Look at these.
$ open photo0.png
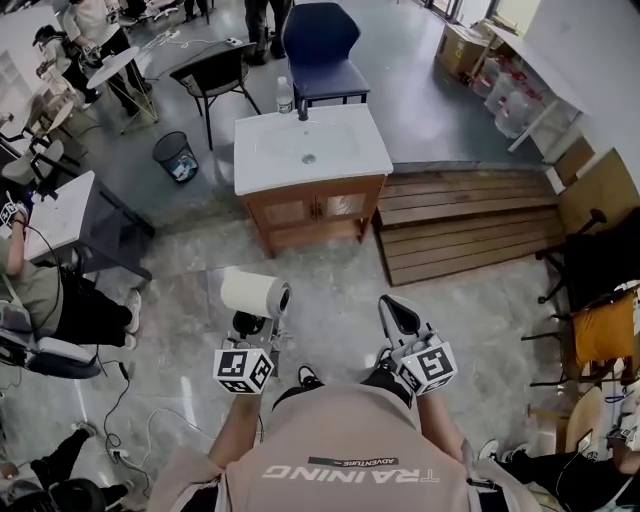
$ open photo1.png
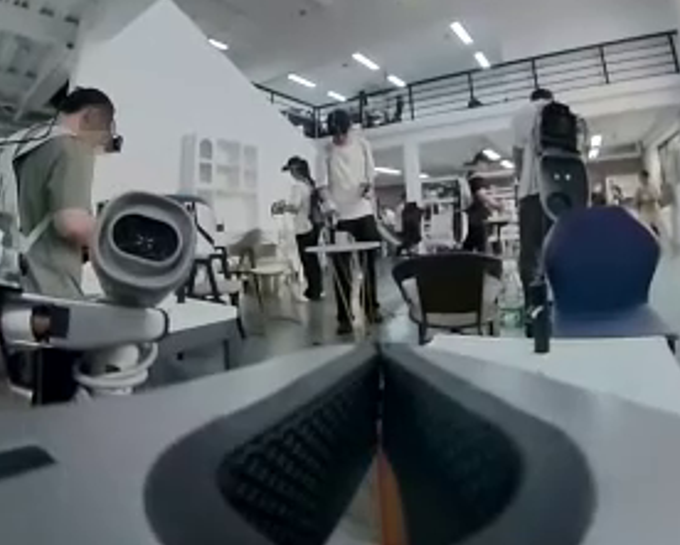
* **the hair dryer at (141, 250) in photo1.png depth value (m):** 0.24
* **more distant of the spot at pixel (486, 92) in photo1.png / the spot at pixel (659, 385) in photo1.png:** spot at pixel (486, 92) in photo1.png
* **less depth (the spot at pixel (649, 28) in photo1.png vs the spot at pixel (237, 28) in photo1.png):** spot at pixel (649, 28) in photo1.png
